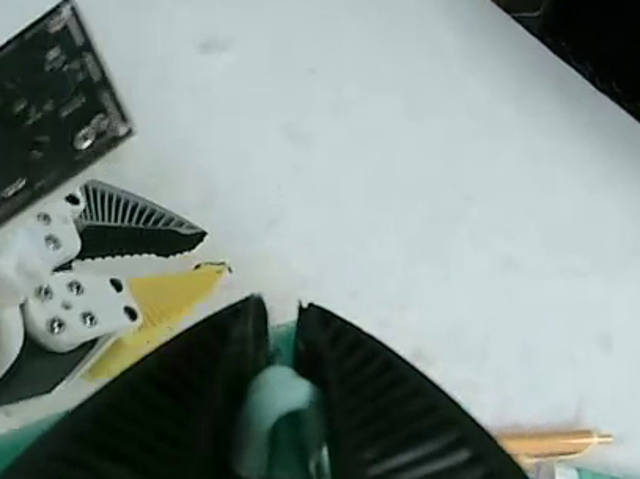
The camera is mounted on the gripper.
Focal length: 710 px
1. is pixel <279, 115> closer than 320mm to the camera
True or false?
false
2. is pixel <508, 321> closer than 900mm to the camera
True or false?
true
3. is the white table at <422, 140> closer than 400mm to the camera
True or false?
false
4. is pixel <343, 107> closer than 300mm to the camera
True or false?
false
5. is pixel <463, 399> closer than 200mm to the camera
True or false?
false
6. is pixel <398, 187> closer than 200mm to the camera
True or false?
false
